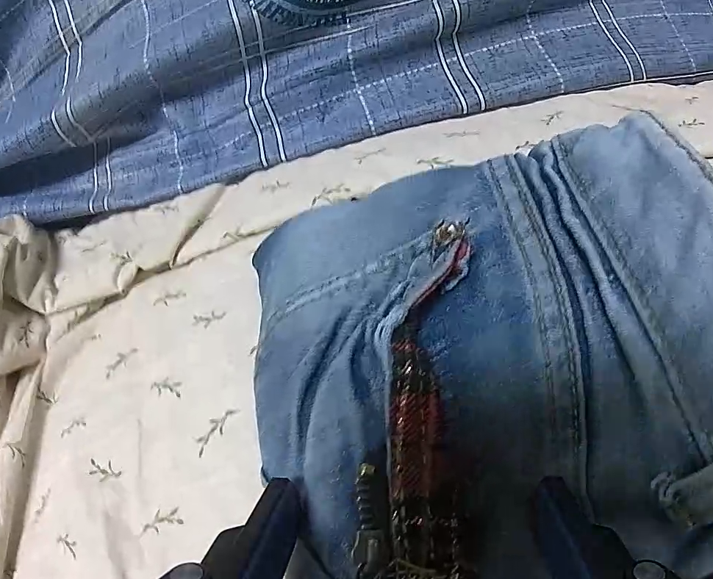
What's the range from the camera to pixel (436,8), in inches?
12.0 inches.
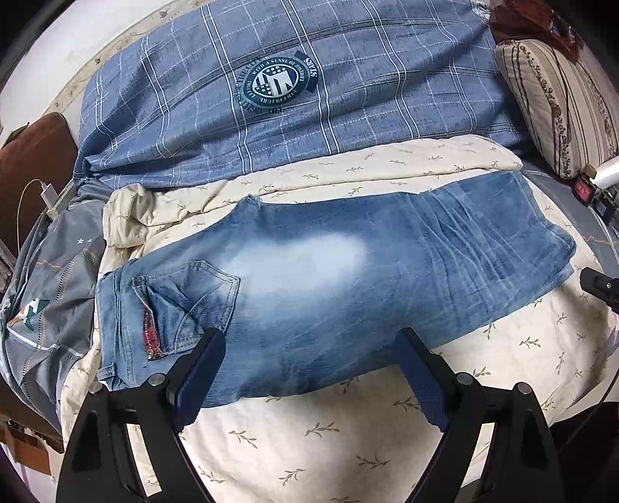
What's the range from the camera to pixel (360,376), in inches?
6.9 inches.
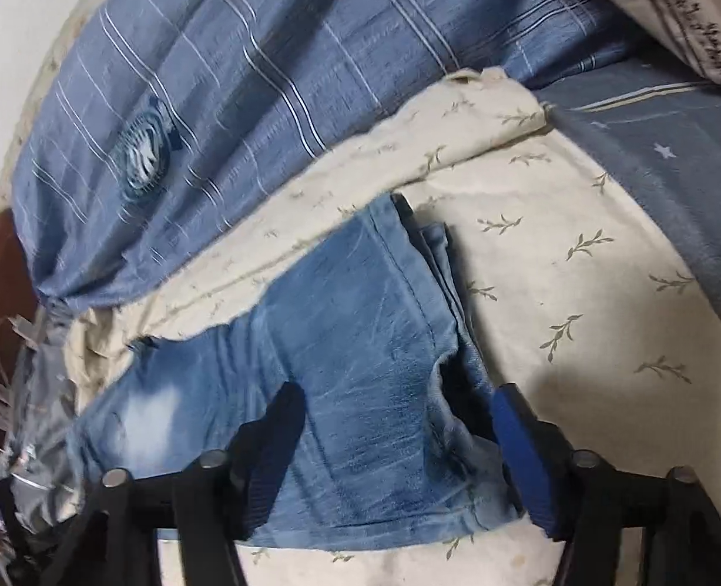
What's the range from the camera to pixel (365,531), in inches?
5.6 inches.
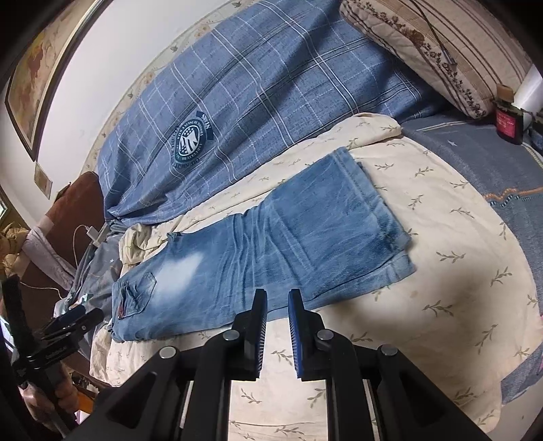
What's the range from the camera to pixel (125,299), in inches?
13.6 inches.
